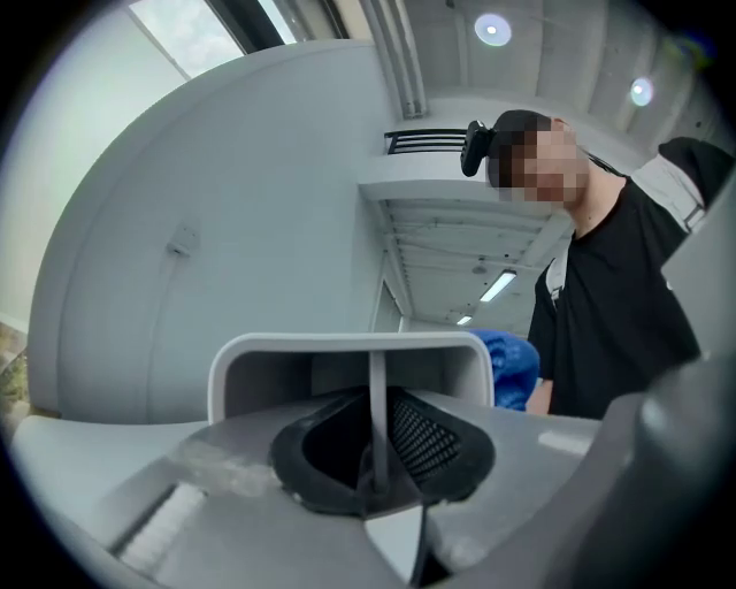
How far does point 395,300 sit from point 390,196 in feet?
8.864

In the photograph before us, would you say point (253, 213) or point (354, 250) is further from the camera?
point (354, 250)

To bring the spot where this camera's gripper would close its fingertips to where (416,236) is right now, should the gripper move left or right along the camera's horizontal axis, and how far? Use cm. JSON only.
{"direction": "right", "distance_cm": 57.0}

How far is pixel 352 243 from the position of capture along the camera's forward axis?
140.0cm

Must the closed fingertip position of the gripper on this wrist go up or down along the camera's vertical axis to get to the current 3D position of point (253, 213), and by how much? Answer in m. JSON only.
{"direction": "up", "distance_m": 0.393}

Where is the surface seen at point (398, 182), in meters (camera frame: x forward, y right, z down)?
(1.242, 0.208, -0.940)

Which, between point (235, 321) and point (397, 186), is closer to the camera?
point (235, 321)

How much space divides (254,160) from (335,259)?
0.775 m

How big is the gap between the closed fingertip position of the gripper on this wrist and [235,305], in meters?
0.704

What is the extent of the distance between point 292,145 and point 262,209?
38.6 centimetres

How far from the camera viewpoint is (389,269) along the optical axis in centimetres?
271.1

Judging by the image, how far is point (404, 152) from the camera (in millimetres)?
1580

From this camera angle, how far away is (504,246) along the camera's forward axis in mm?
1888

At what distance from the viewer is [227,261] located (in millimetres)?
514

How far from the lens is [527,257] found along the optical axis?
1900 millimetres

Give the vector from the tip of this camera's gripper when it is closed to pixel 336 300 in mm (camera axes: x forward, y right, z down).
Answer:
(1185, -282, -38)

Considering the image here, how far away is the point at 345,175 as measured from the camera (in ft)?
3.674

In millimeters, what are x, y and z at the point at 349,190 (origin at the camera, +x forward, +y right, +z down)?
(1204, -182, -834)

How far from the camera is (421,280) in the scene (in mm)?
3292

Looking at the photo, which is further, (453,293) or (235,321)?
(453,293)

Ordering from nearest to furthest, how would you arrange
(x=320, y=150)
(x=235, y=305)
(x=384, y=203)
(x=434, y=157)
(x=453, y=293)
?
(x=235, y=305), (x=320, y=150), (x=434, y=157), (x=384, y=203), (x=453, y=293)

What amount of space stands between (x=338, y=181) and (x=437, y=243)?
5.226 feet

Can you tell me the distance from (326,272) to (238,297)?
603 millimetres

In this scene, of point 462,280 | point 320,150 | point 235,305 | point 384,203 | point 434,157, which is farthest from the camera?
point 462,280

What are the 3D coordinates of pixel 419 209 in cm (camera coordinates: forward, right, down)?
(175.6, 51.0, -97.7)

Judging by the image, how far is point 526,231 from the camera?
1.539 metres

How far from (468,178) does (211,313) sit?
5.694 feet
